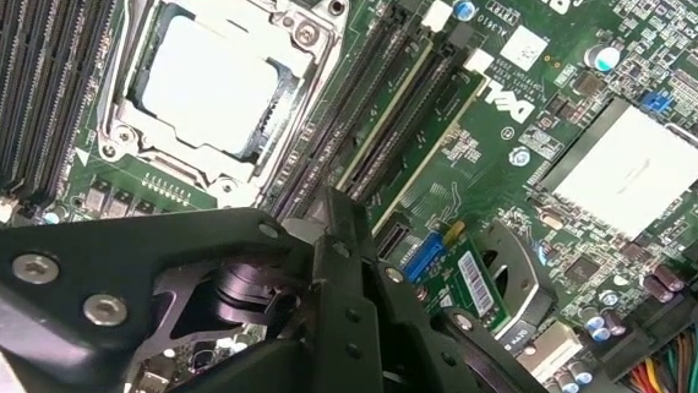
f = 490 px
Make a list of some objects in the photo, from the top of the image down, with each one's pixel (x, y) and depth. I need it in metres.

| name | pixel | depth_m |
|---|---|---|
| black RAM slot | [391, 25] | 0.169 |
| black RAM slot | [410, 113] | 0.187 |
| silver cylindrical capacitor | [670, 279] | 0.211 |
| small green circuit board | [462, 279] | 0.182 |
| silver cylindrical capacitor | [652, 284] | 0.218 |
| silver cylindrical capacitor | [592, 317] | 0.226 |
| silver cylindrical capacitor | [614, 322] | 0.224 |
| silver cylindrical capacitor | [582, 375] | 0.244 |

